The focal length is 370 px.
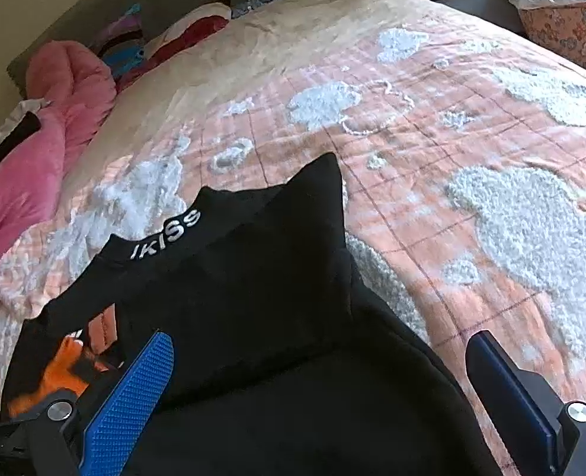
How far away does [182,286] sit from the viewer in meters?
0.300

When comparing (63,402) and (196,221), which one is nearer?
(63,402)

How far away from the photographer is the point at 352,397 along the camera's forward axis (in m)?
0.175

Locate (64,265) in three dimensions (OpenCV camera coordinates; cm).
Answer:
(-34.6, 4.2, 47.0)

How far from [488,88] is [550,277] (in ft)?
0.790

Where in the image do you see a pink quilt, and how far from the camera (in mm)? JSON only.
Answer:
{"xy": [15, 200], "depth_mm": 632}

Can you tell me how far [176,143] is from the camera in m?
0.574

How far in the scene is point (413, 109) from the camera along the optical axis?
348 mm

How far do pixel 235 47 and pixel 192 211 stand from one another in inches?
33.07

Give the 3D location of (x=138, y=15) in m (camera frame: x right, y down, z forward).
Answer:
(-0.808, -1.122, 1.480)

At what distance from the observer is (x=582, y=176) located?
200mm

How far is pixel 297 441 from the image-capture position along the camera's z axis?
171mm

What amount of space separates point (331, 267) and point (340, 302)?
0.025 metres

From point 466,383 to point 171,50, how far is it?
173.6 cm

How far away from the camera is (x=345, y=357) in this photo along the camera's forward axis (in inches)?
7.55

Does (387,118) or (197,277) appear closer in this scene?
(197,277)

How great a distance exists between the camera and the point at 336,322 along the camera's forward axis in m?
0.204

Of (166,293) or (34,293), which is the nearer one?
(166,293)

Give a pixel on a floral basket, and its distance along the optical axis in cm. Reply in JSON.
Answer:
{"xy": [583, 22], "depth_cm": 73.9}

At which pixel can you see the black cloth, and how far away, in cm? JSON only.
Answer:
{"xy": [275, 437], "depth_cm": 17.7}
